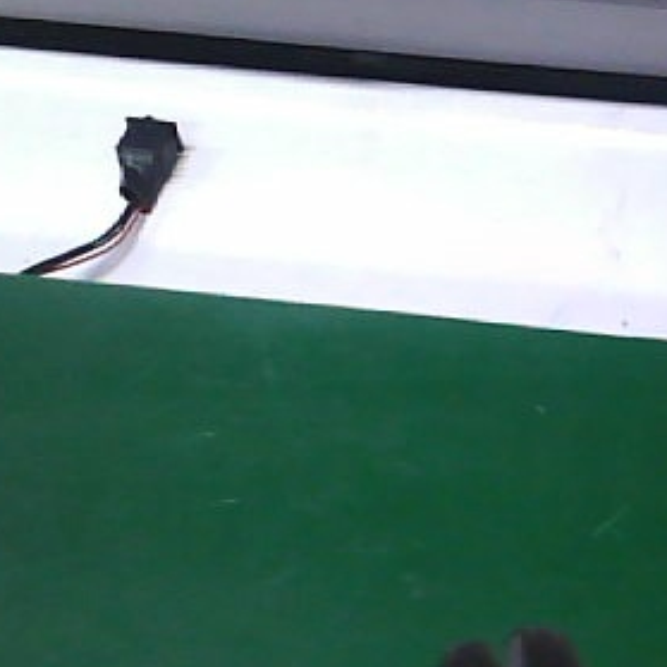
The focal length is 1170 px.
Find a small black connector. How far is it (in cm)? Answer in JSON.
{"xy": [149, 149], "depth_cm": 47.0}
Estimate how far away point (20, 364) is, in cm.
34.4
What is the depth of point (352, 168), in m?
0.48
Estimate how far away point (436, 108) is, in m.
0.50
